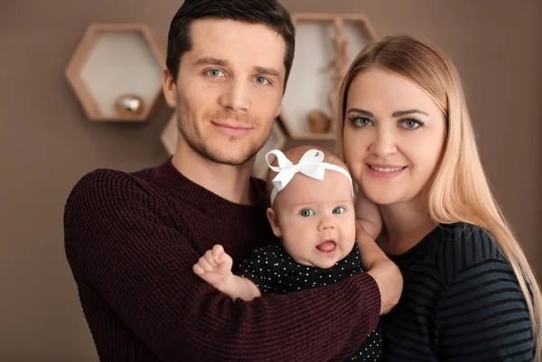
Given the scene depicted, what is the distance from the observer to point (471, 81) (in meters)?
3.05

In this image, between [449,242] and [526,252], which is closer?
[449,242]

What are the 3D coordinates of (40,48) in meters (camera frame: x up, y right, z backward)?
(0.69, -1.20, -3.18)

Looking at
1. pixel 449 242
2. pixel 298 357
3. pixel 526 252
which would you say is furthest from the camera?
pixel 526 252

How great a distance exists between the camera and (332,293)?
140cm

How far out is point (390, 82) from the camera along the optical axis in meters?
1.67

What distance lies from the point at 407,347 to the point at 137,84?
6.74ft

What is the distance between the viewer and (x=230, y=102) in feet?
5.81

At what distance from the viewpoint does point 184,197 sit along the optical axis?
5.74 ft

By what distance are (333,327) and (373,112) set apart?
0.64 metres

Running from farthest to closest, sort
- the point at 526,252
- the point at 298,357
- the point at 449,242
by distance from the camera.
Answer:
the point at 526,252
the point at 449,242
the point at 298,357

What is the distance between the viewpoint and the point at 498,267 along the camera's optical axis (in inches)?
58.3

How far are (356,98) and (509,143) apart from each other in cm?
160

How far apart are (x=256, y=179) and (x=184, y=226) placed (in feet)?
1.70

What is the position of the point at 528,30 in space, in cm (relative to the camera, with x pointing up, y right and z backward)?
(74, 128, -302)

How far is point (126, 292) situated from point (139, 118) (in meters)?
1.81

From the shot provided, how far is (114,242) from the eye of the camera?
1.41 meters

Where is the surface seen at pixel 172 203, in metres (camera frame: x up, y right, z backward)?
(-0.06, -0.27, -1.67)

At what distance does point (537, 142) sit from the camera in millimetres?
3020

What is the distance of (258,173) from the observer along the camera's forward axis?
116 inches

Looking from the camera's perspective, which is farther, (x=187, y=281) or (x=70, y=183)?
(x=70, y=183)

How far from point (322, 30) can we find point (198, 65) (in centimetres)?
135

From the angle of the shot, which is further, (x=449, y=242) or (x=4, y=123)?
(x=4, y=123)
